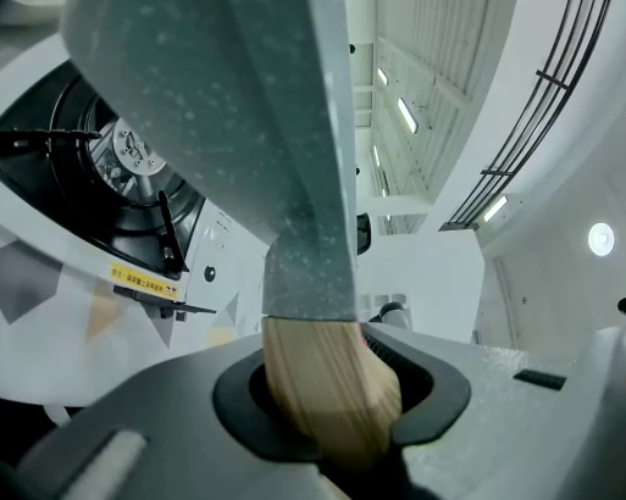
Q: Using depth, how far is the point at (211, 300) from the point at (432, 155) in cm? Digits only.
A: 350
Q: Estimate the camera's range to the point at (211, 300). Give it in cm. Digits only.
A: 25
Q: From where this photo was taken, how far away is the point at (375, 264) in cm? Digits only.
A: 313
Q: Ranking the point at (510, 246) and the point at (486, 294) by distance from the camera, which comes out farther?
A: point at (486, 294)
